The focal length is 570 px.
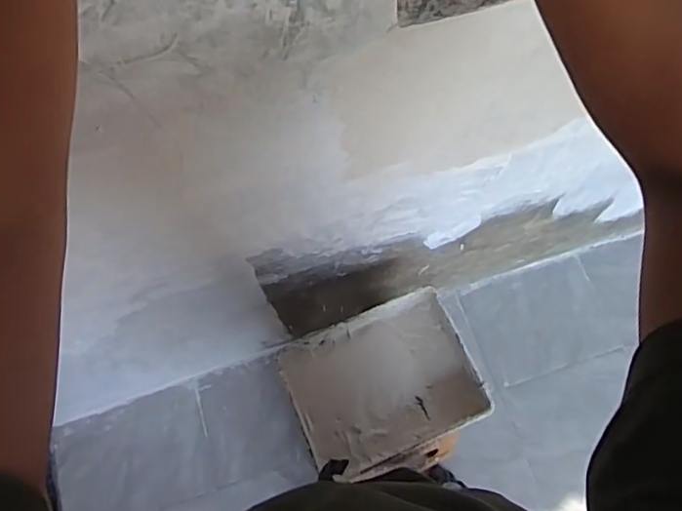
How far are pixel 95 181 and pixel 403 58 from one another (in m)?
0.367

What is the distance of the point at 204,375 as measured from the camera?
1.550 metres

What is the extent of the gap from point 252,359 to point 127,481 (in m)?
0.440

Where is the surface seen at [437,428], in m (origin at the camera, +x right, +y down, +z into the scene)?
(0.187, 0.334, 1.093)

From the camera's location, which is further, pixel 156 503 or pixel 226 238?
pixel 156 503

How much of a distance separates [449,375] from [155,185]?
0.690 m

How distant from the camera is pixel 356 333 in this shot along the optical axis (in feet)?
3.748

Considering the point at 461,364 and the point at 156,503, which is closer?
the point at 461,364

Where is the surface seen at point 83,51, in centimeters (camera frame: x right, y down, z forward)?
(-21.1, -16.7, 47.0)

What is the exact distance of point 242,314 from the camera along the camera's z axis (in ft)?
3.925

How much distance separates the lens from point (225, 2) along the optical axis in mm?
473

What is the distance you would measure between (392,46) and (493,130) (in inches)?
11.89

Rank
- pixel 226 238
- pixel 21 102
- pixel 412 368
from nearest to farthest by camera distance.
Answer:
1. pixel 21 102
2. pixel 226 238
3. pixel 412 368

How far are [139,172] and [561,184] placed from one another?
2.699 feet

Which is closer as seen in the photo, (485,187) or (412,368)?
(485,187)

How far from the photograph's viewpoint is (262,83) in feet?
1.869

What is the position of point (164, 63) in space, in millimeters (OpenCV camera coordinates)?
(-158, -172, 514)

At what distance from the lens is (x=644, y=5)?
0.269 m

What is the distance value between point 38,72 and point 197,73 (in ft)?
0.895

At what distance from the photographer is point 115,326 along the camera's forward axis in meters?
1.065

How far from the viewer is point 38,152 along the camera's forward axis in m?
0.278

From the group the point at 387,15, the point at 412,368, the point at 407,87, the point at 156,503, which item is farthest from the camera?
the point at 156,503

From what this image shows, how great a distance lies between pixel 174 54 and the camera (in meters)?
0.506
